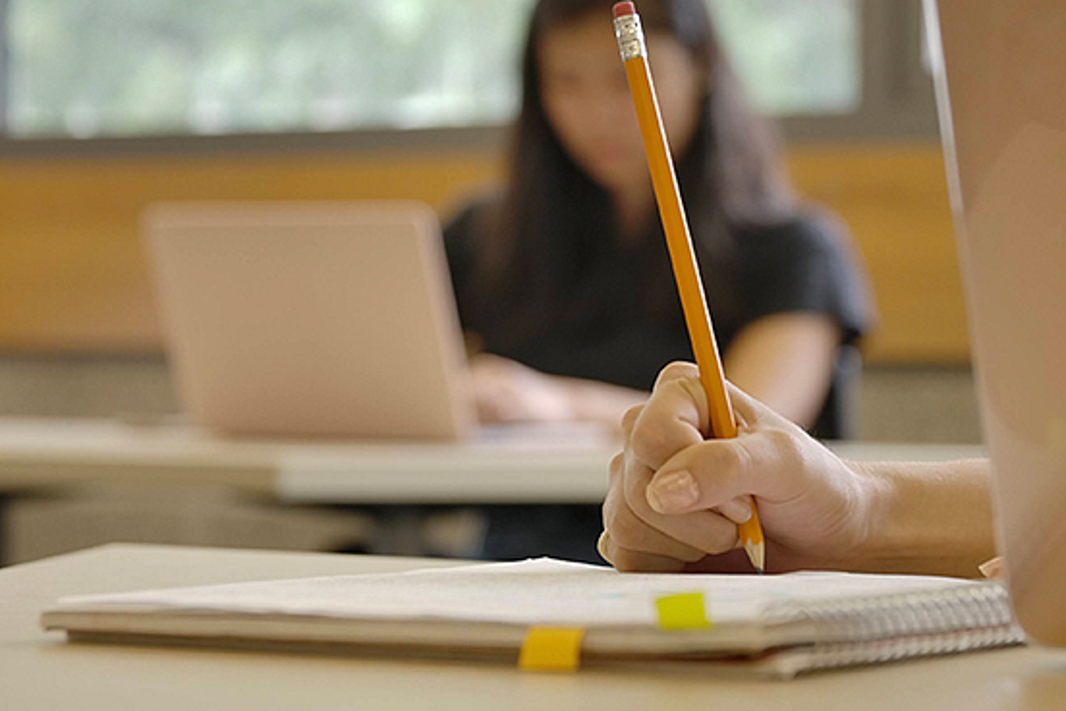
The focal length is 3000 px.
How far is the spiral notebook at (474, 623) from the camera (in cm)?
81.7
